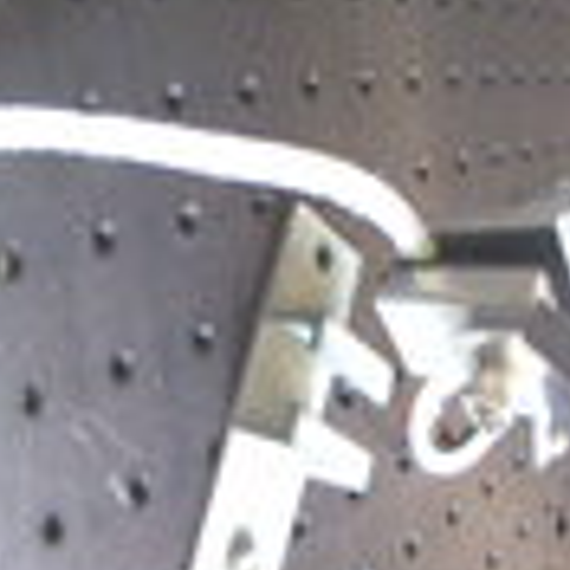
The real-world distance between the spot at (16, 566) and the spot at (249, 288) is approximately 9 cm.
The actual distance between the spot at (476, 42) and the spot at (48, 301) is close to 19 cm.
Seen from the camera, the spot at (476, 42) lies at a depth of 27 cm.
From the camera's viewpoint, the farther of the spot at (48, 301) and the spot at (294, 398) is the spot at (294, 398).
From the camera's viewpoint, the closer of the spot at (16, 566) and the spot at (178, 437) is the spot at (16, 566).
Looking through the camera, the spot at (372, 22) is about 23 cm away.
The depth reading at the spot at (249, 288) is 19 cm.
